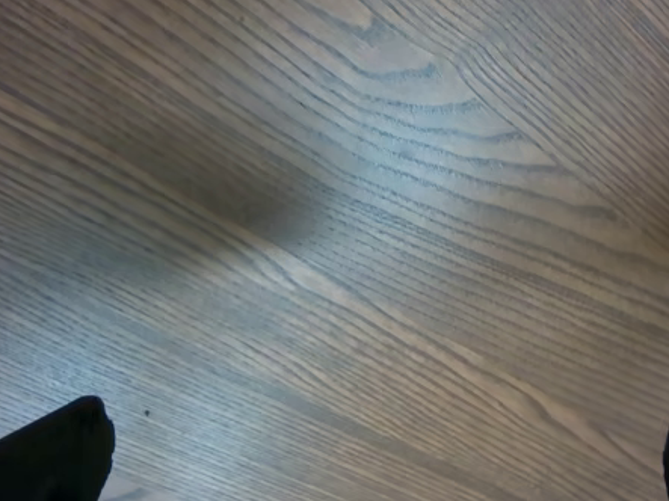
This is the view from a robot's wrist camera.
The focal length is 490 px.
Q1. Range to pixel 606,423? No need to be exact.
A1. It's roughly 332 mm from the lens.

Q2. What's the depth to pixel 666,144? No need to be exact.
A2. Looks like 280 mm.

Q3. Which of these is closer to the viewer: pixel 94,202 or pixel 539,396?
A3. Pixel 94,202 is closer to the camera.

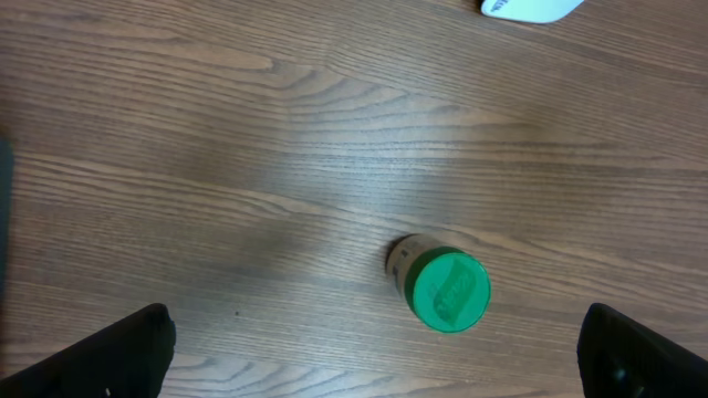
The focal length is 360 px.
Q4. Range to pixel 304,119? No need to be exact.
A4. It's roughly 336 mm from the lens.

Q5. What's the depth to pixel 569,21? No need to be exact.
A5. Looks like 373 mm.

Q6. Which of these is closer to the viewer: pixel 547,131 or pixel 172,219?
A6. Pixel 172,219 is closer to the camera.

